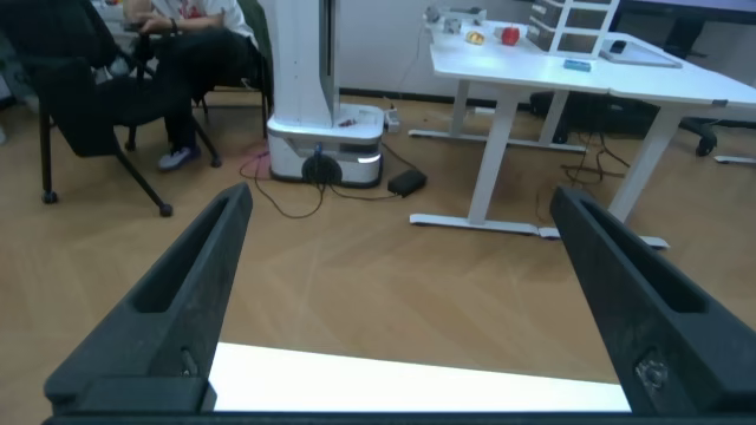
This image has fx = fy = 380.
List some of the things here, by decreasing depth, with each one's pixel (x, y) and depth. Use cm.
white power strip: [391, 118]; 253.1 cm
sneaker: [173, 161]; 196.9 cm
black power adapter: [409, 182]; 194.3 cm
white mobile robot: [313, 137]; 182.0 cm
red apple: [510, 37]; 167.1 cm
white storage rack: [573, 28]; 153.5 cm
white desk: [475, 53]; 149.9 cm
black office chair: [59, 44]; 147.1 cm
white desk: [243, 378]; 37.0 cm

